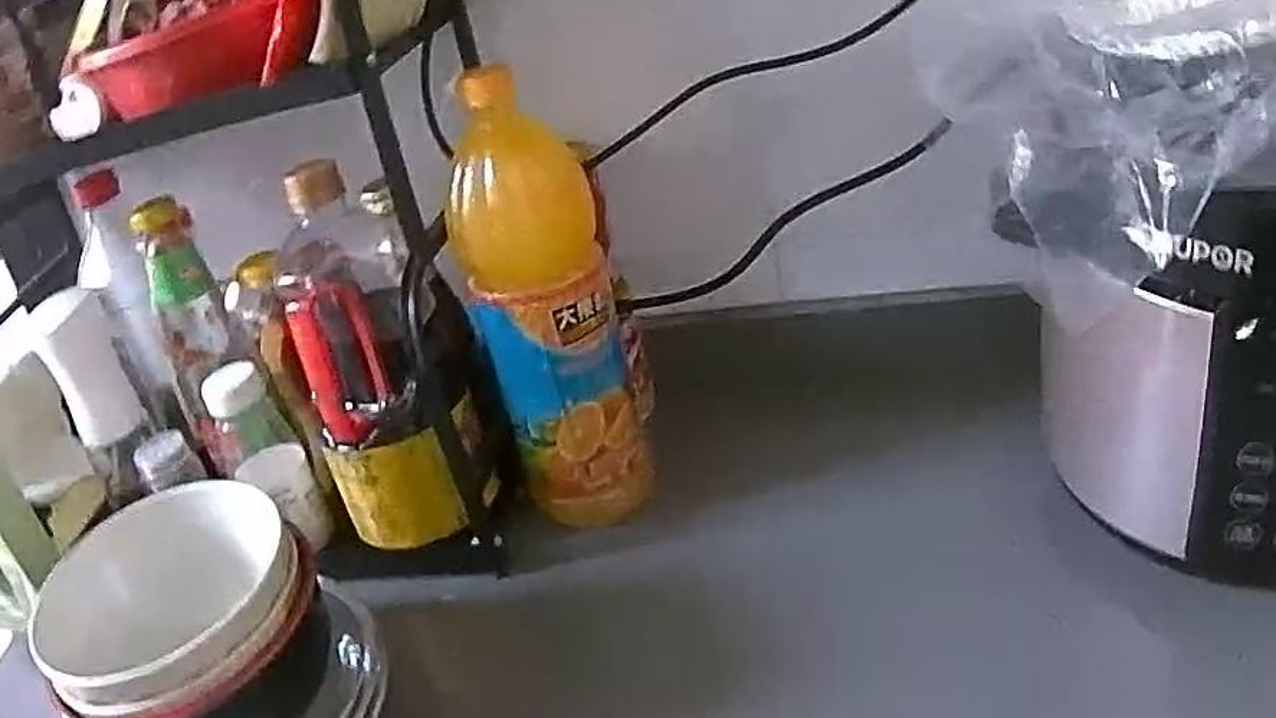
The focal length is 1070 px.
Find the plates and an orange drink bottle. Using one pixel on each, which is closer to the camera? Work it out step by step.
Plates: at (358, 679), depth ≈ 52.7 cm
Orange drink bottle: at (545, 325), depth ≈ 58.2 cm
Depths: 52.7 < 58.2
Closer to the camera: plates
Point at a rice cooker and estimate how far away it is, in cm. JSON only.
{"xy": [1273, 399], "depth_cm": 44.6}
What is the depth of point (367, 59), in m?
0.491
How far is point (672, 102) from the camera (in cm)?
63.1
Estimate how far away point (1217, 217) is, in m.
0.409
